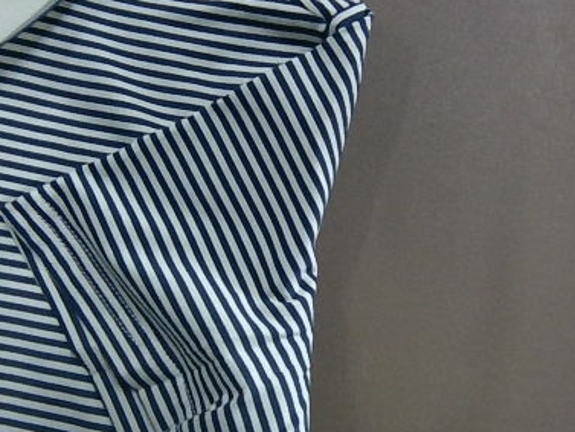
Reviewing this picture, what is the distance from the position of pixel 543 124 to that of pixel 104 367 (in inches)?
8.64

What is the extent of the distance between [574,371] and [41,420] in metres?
0.228

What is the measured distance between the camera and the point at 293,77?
1.027 feet

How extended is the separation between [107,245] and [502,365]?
6.97 inches

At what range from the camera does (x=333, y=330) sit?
1.006 feet

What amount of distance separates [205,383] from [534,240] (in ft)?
0.505

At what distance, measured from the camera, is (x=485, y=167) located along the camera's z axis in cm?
31.0

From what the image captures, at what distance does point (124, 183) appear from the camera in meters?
0.320

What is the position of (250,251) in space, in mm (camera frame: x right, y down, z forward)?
(-16, 15, 309)

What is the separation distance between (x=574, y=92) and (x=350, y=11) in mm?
106

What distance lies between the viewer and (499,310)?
0.299 meters

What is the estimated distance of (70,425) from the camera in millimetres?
300

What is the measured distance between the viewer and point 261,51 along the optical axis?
1.077 feet

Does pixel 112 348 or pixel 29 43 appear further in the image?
pixel 29 43

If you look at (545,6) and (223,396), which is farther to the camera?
(545,6)

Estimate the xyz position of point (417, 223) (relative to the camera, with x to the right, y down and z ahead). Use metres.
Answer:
(0.057, 0.003, 0.310)

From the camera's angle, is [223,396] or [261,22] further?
[261,22]

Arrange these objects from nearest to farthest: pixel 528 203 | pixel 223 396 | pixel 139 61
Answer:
pixel 223 396
pixel 528 203
pixel 139 61

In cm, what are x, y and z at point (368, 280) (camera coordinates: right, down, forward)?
(3.6, 2.8, 30.9)

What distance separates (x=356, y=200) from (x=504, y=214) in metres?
0.065

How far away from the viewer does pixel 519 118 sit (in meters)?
0.312

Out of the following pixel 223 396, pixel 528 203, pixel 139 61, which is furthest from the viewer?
pixel 139 61

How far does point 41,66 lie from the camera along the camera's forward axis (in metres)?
0.337
